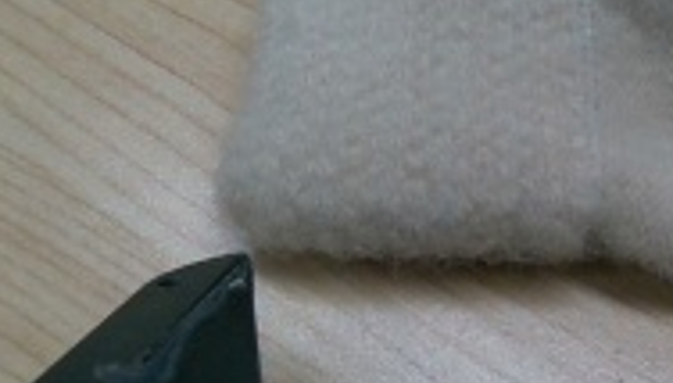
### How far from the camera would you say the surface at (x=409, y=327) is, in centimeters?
10.9 centimeters

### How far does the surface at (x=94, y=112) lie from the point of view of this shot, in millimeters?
139 millimeters

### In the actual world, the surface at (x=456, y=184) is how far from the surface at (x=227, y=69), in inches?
2.0 inches

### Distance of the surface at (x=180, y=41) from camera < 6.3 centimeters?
no

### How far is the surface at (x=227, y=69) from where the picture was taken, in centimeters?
14.0 centimeters

